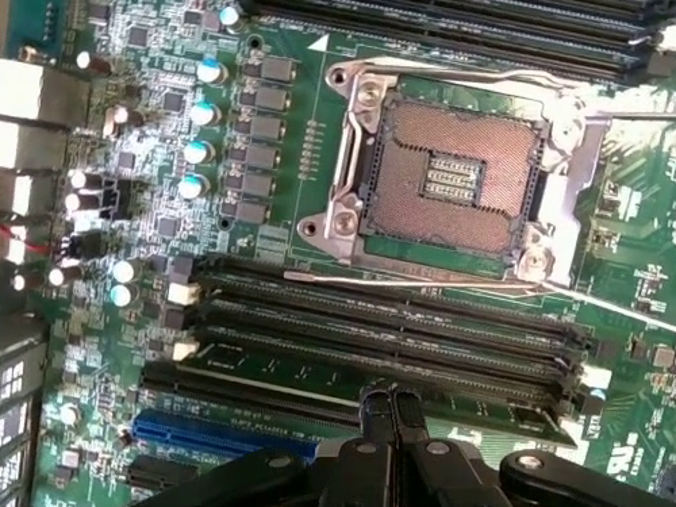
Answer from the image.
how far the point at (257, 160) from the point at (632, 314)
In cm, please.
14.8
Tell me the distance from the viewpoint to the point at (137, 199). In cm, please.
20.3
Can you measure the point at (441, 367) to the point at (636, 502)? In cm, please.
11.3
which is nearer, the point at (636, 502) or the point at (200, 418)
point at (636, 502)
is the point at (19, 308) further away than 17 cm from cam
yes
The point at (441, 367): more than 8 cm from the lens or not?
yes
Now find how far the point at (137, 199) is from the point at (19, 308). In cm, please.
6.5
